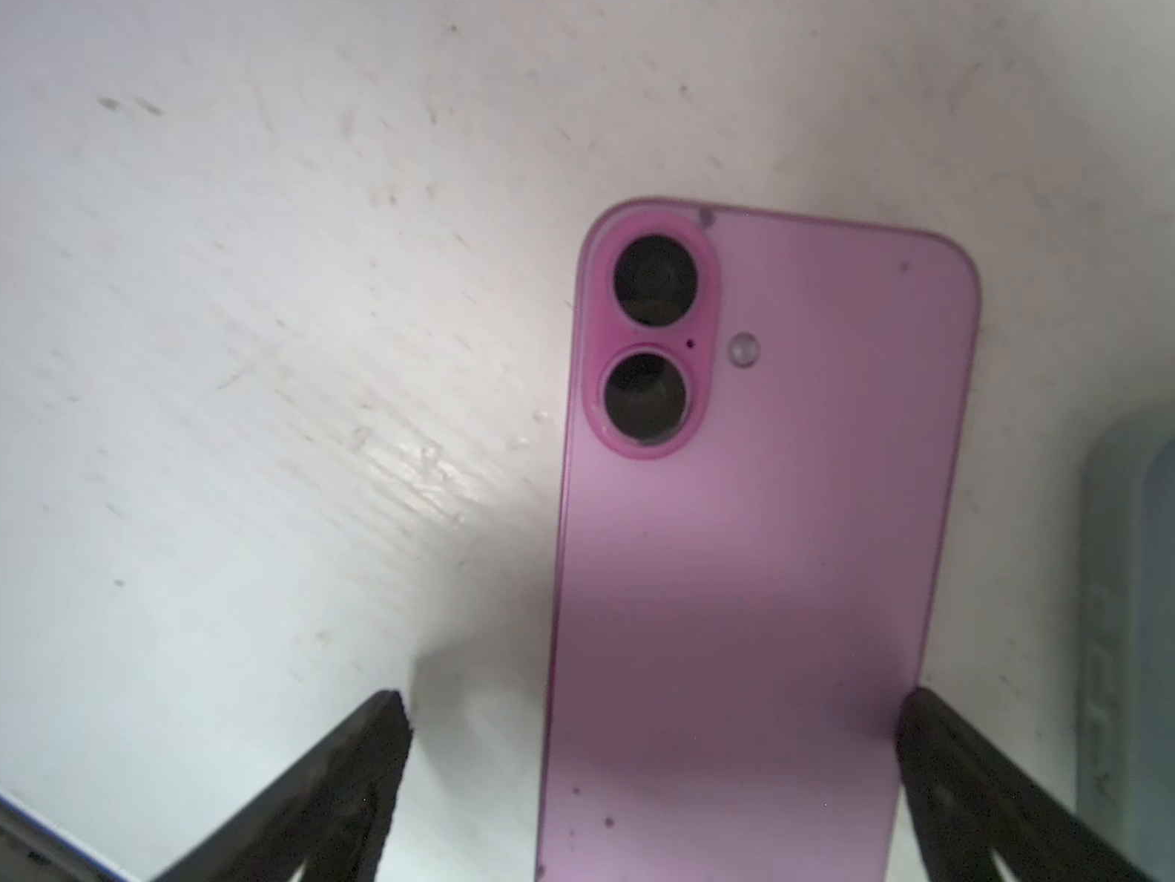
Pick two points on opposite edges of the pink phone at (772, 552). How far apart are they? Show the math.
Actual span ≈ 7.5 cm
Edges: (560, 537), (936, 564)
Span in the image = √((936 − 560)² + (564 − 537)²) = 377 px
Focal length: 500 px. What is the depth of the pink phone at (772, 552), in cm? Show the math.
Depth = focal length × actual span / span in the image = 500 × 7.5 / 377 = 9.9 cm
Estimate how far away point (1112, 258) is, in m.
0.093
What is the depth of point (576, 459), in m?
0.093
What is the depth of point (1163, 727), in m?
0.106
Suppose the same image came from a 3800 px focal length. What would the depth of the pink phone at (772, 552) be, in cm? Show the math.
Depth = focal length × actual span / span in the image = 3800 × 7.5 / 377 = 75.6 cm
